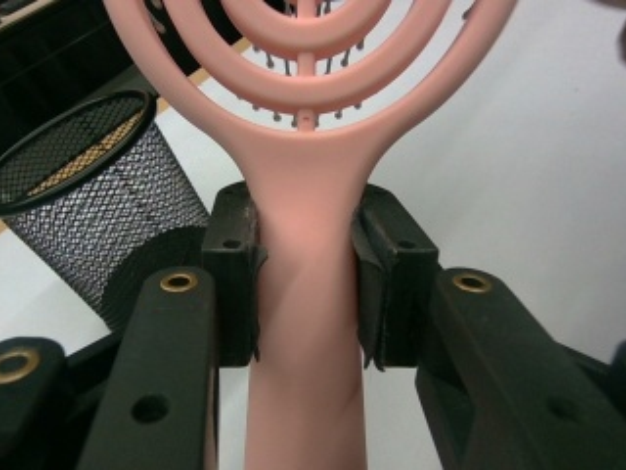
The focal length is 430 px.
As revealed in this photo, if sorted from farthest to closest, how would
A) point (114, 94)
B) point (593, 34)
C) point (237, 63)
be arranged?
point (593, 34), point (114, 94), point (237, 63)

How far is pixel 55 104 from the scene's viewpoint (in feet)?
5.051

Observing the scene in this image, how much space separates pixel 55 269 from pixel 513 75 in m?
0.307

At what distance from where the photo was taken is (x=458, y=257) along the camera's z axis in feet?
0.668

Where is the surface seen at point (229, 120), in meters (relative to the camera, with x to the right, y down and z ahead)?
(-0.019, -0.026, 0.093)

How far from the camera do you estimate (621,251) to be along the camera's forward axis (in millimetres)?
185

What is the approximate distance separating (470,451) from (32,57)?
188.9cm

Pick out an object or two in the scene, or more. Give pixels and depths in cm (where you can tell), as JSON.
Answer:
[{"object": "mesh cup", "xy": [94, 196]}, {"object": "handle", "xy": [304, 294], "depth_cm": 9.4}]

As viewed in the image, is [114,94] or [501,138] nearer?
[114,94]

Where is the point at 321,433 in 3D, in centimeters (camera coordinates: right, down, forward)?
(0.2, 4.4, 9.4)

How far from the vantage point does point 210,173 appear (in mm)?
321

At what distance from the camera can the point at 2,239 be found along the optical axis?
1.120ft

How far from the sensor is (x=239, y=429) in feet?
0.559

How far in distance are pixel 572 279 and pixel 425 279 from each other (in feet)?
0.430

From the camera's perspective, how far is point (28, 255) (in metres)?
0.310

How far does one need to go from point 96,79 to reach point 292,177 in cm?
186.3

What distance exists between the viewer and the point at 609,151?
0.227m

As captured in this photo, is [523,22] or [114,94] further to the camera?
[523,22]
